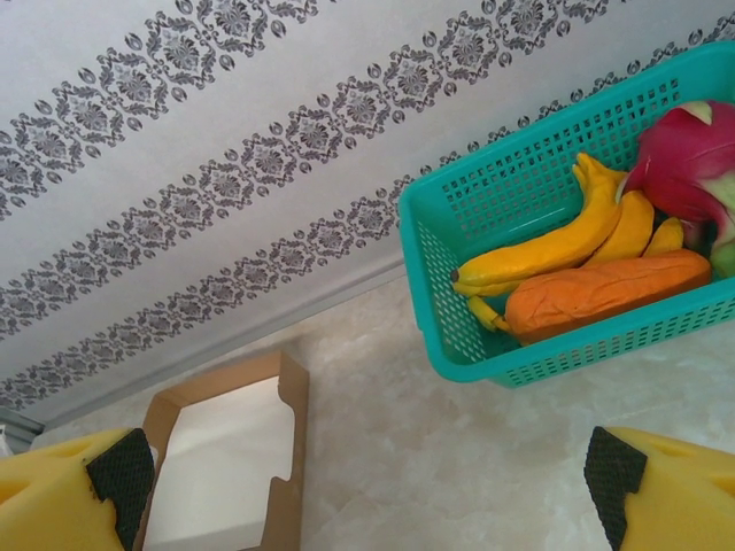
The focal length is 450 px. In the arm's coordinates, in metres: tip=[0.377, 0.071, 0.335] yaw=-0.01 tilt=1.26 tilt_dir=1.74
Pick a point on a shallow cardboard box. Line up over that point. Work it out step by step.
Shallow cardboard box: pixel (281, 534)
Spot straight below the gripper: below the image
Gap right in the image ≈ -0.249 m
Gap up in the image ≈ 0.080 m
Image right, in the arm's axes = (cos(yaw), sin(yaw)) = (cos(-0.01), sin(-0.01)) = (1.000, -0.010)
Image up, in the arm's axes = (-sin(yaw), cos(yaw)) = (0.010, 1.000)
Move = gap right · image right + gap up · image up = -0.249 · (1.000, -0.010) + 0.080 · (0.010, 1.000) = (-0.248, 0.082) m
Goal = tip + move = (0.377, 0.071) + (-0.248, 0.082) = (0.129, 0.153) m
Length of the move = √((-0.248)² + 0.082²) = 0.261 m
Lined up before moving (within 0.02 m)? 0.261 ≥ 0.02, so no
